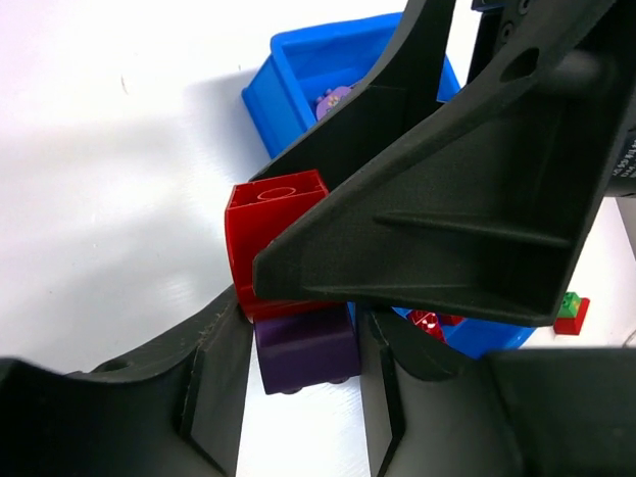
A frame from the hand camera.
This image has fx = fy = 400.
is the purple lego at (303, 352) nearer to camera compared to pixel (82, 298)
Yes
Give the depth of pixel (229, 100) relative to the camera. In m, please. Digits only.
0.370
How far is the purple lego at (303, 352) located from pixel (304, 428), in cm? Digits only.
27.5
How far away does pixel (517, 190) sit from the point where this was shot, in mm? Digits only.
106
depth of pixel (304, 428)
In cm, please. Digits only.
35.6
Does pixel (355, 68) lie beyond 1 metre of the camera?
No
